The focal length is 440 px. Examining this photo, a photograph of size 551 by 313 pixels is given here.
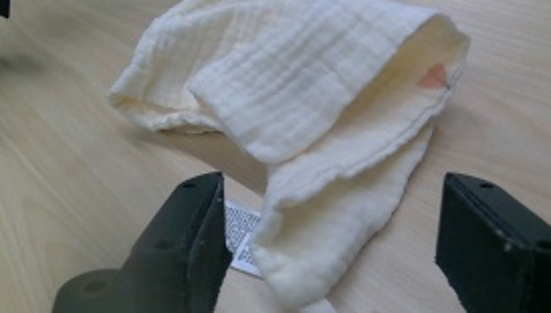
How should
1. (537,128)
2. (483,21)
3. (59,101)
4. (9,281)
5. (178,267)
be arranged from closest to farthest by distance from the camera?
1. (178,267)
2. (537,128)
3. (9,281)
4. (483,21)
5. (59,101)

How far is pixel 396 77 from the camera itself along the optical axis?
0.611 ft

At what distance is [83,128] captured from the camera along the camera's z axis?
0.913 ft

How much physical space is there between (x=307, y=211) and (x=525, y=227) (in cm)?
10.4

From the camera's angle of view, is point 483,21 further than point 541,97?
Yes

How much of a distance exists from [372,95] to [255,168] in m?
0.065

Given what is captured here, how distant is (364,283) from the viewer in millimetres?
157

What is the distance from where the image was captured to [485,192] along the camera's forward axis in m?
0.083

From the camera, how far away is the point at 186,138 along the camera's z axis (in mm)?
243

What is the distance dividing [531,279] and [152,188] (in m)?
0.188

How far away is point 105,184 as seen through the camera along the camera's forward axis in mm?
235

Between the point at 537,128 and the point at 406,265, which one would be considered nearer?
the point at 406,265

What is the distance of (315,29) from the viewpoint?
0.631ft

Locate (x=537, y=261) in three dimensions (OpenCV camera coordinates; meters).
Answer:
(0.039, 0.016, 0.063)

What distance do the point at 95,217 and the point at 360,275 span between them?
0.446 feet

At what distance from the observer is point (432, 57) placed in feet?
0.600

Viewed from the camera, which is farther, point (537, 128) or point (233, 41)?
point (233, 41)

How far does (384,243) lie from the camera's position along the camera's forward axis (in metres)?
0.166

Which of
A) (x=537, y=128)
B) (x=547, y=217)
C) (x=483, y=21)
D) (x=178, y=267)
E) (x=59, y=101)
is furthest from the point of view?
(x=59, y=101)

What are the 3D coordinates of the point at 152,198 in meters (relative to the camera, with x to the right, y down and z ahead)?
(-0.060, 0.021, 0.218)

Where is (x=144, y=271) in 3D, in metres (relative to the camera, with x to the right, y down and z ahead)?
(-0.020, 0.018, 0.068)

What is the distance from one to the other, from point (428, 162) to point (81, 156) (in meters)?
0.193

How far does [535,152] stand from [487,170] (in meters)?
0.021
